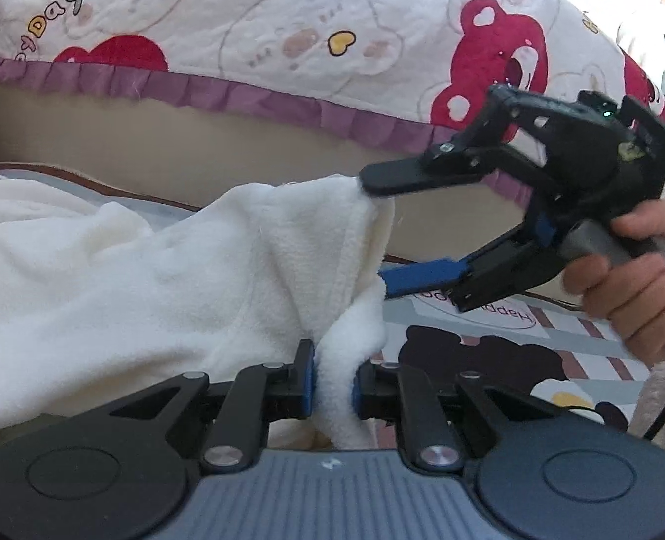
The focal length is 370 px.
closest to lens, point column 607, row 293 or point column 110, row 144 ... point column 607, row 293
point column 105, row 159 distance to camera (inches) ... 18.4
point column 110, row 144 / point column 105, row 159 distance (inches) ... 1.0
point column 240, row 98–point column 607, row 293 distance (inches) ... 18.4
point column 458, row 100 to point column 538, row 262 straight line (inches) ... 15.2
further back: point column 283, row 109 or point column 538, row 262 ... point column 283, row 109
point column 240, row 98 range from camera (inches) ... 17.7
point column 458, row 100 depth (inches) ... 18.6
